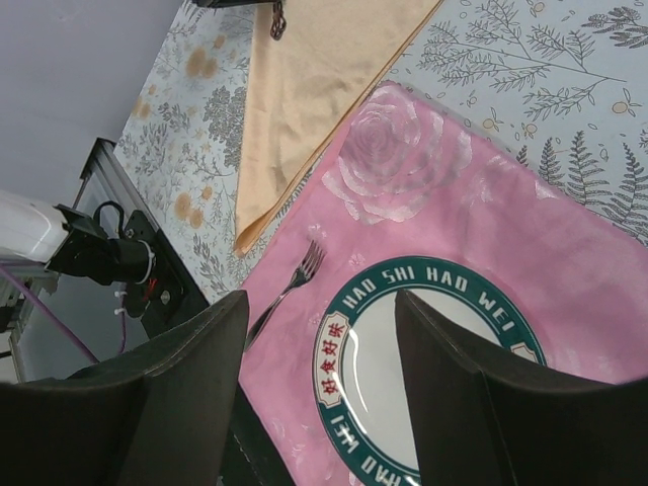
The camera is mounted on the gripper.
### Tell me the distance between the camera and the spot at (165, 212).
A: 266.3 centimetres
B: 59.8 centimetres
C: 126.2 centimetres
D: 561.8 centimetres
B

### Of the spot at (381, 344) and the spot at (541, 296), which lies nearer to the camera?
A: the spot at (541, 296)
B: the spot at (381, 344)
A

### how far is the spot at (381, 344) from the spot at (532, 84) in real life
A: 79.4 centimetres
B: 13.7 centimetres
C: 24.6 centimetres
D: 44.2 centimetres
C

